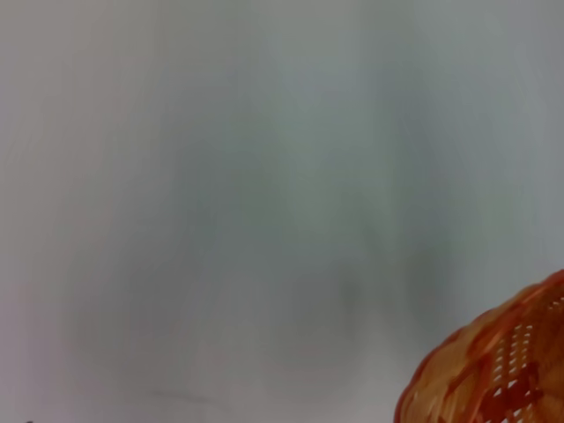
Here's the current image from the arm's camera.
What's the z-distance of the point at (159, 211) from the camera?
24.9cm
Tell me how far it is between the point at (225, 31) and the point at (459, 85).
13.0cm
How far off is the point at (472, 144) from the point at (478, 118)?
1.5cm
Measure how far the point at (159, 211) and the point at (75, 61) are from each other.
7.6cm
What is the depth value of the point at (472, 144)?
29.8cm
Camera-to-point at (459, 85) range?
29.7cm
